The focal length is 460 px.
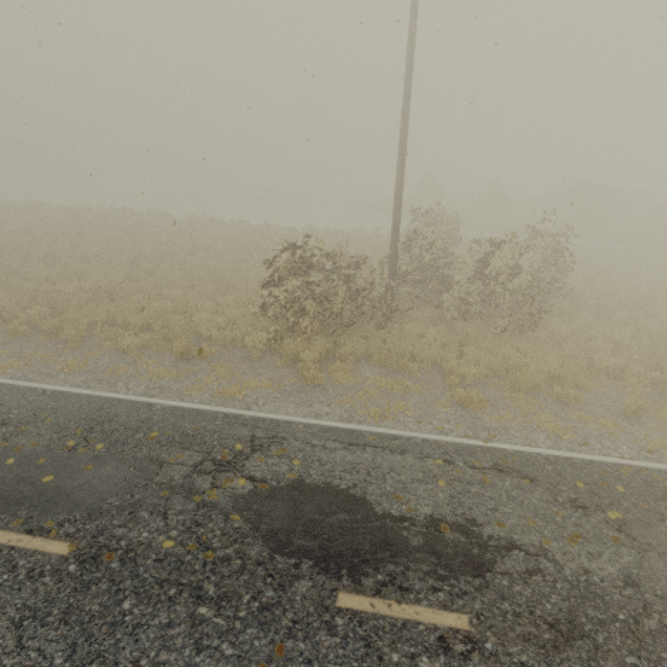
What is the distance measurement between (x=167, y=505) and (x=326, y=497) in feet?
7.64

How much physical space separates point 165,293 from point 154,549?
10058mm

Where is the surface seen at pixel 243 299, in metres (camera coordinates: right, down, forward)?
(-2.89, -1.12, 14.66)

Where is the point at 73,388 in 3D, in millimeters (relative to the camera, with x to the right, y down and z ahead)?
(-5519, 1164, 9710)

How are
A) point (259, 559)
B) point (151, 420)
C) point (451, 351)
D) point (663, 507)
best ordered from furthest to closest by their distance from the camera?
point (451, 351) > point (151, 420) > point (663, 507) > point (259, 559)

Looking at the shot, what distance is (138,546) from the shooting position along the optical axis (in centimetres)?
603

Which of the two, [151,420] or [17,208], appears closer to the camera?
[151,420]

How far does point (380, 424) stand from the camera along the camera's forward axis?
9.12m

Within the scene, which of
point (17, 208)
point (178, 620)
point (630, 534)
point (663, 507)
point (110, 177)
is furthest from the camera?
point (110, 177)

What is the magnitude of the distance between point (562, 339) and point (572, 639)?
952cm

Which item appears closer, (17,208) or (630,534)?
(630,534)

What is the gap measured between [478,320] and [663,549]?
25.4ft

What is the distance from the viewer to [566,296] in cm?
1704

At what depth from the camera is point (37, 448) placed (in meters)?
7.77

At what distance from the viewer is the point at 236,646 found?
4.95 m

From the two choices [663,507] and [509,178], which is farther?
[509,178]

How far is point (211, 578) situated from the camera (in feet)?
18.5

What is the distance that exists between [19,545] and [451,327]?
1136 cm

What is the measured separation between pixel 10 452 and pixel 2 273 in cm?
1173

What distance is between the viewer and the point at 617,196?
34.4 metres

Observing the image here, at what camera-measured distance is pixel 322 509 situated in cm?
673
